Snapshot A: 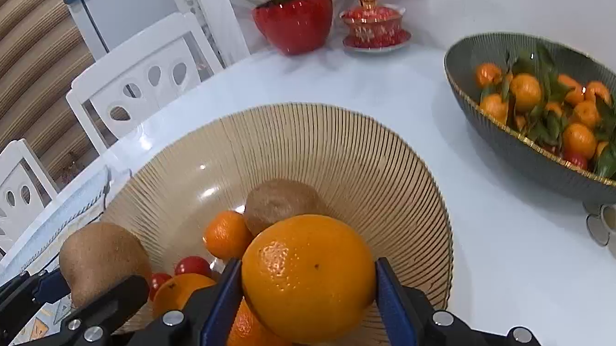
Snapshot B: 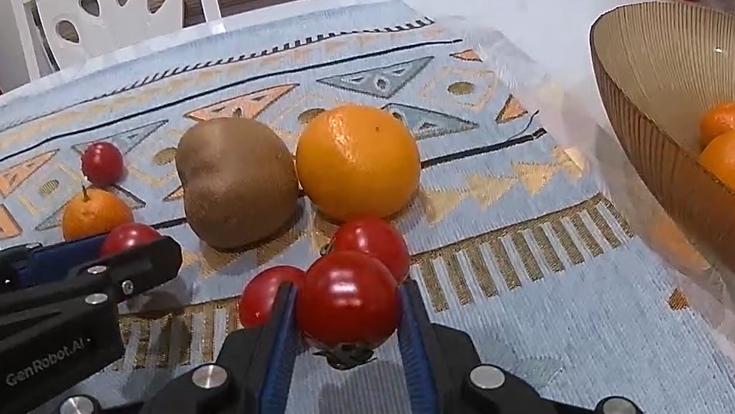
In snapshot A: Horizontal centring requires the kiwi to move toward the right.
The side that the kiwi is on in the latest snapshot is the left.
